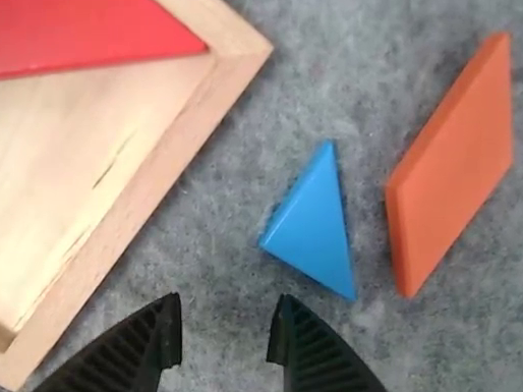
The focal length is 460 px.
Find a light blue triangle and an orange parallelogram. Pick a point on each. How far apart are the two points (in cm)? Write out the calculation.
Light blue triangle: pixel (315, 224), depth: about 12.8 cm
Orange parallelogram: pixel (451, 166), depth: about 12.5 cm
Gap in the image plane: about 3.9 cm
Depth gap = 12.8 - 12.5 = 0.3 cm
Straight-line distance = sqrt(gap in the image plane^2 + depth gap^2) = sqrt(3.9^2 + 0.3^2) = 3.9 cm
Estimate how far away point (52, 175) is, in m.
0.126
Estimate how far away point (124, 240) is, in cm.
12.6
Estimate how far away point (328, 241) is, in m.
0.130
